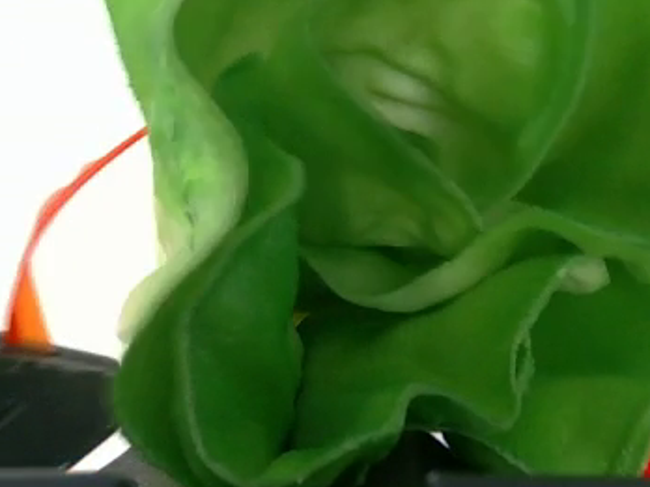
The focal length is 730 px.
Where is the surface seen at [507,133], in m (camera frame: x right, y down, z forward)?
(0.024, -0.014, 0.097)

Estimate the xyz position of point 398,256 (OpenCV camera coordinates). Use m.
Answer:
(0.010, 0.002, 0.098)

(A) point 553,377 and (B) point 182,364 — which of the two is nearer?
(B) point 182,364

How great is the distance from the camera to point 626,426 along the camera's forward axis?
9.1 centimetres

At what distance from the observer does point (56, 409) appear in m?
0.163

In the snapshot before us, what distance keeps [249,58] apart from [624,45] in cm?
5.2

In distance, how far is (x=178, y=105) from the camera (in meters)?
0.080

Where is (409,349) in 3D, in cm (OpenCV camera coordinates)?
(1.0, 1.3, 9.1)

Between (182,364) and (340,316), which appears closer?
(182,364)

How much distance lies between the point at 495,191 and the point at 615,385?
0.029 m

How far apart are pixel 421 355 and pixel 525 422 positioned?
1.8cm

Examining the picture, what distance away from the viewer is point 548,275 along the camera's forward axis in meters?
0.090

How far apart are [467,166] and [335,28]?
0.025 meters

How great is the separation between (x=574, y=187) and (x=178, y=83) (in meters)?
0.057

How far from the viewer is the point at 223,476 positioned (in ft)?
0.234

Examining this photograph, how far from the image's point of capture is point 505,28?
0.313ft

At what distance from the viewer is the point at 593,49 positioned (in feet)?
0.331

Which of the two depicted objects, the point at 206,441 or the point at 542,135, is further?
the point at 542,135

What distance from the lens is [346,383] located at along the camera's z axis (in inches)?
3.57

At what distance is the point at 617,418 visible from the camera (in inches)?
3.64
